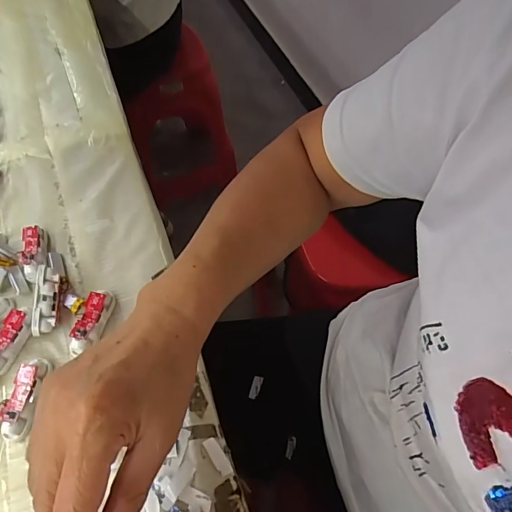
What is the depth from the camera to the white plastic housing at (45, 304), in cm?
37.4
